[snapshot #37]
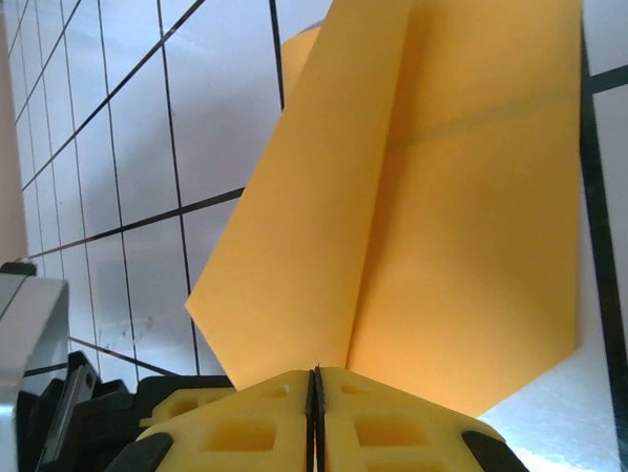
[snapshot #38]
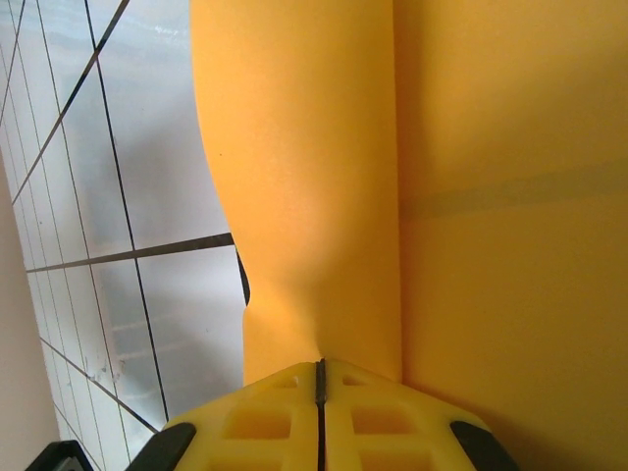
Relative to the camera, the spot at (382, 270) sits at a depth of 77 millimeters.
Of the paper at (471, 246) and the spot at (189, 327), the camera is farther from the spot at (189, 327).
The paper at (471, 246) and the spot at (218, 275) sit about 90 millimeters from each other.
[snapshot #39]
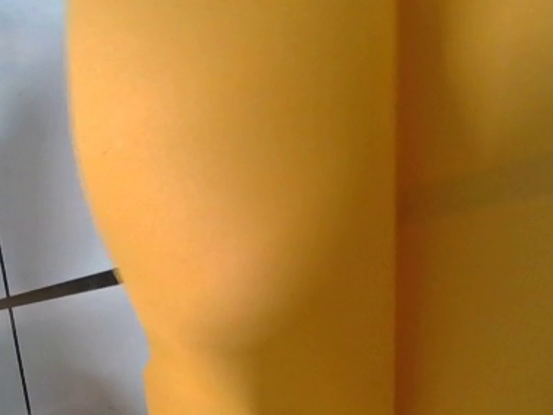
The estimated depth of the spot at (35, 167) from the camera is 165 millimeters.
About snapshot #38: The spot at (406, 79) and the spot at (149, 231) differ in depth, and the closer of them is the spot at (406, 79).
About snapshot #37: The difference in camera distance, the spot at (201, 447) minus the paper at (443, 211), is -59 millimeters.
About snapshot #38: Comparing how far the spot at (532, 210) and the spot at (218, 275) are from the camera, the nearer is the spot at (532, 210).
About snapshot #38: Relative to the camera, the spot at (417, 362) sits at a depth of 78 millimeters.
